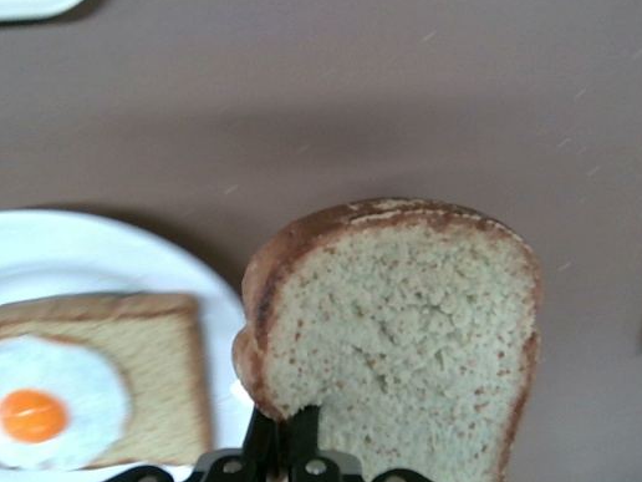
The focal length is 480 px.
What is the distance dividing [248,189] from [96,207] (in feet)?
0.26

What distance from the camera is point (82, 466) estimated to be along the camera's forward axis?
0.862ft

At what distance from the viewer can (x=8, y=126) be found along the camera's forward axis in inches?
9.06

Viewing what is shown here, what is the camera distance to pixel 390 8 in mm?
252

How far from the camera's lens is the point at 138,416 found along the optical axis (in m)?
0.26

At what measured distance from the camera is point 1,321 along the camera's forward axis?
0.788 feet

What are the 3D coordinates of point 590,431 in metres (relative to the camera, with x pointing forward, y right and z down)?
(0.428, 0.244, 0.173)

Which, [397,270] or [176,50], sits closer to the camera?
[397,270]

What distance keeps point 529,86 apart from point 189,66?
0.638ft

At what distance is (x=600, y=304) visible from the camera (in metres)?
0.37

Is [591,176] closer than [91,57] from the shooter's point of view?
No

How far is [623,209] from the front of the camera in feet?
1.11

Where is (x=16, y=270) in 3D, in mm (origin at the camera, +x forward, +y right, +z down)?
(239, -153, 15)

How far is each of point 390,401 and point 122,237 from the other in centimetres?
15.0

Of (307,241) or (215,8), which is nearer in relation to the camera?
(307,241)

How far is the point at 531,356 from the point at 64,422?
232 mm

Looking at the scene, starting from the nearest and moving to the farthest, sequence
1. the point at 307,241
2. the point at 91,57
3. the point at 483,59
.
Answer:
the point at 307,241 → the point at 91,57 → the point at 483,59

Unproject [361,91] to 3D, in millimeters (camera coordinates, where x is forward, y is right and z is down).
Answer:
(264, 22, -81)

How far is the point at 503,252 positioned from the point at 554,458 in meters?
0.38

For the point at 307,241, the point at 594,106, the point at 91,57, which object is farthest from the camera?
the point at 594,106

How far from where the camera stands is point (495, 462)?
0.585 ft

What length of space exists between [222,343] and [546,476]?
0.35m

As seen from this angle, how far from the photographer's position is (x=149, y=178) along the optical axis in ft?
0.84
